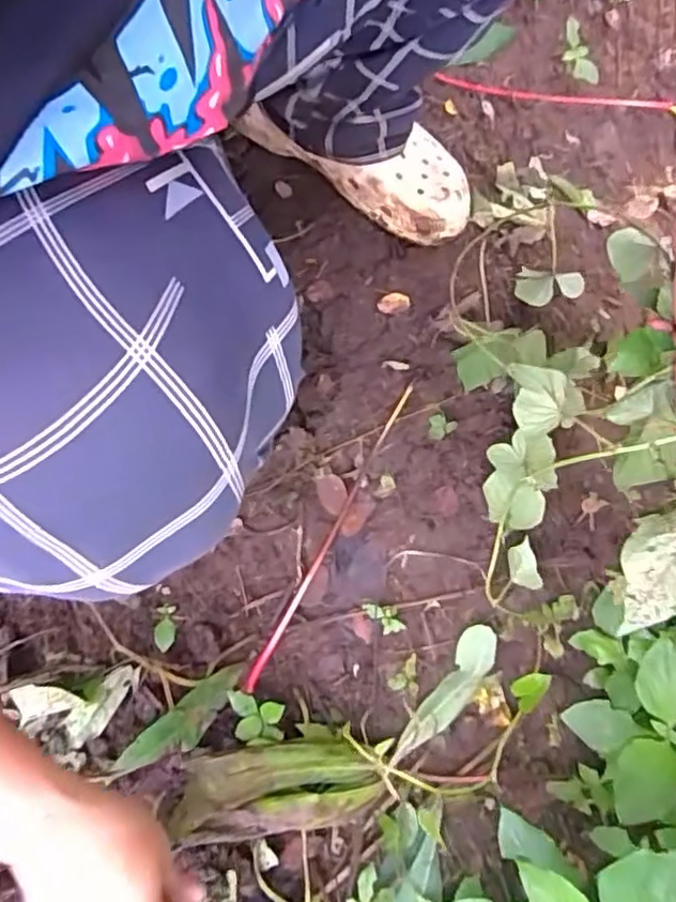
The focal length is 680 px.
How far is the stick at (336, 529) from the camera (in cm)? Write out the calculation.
Edges: (413, 387), (243, 693)
Physical size ≈ 30.3 cm
Apparent size = √((413 − 243)² + (693 − 387)²) = 350 px
Distance from the camera = focal length × physical size / apparent size = 680 × 30.3 / 350 = 58.9 cm
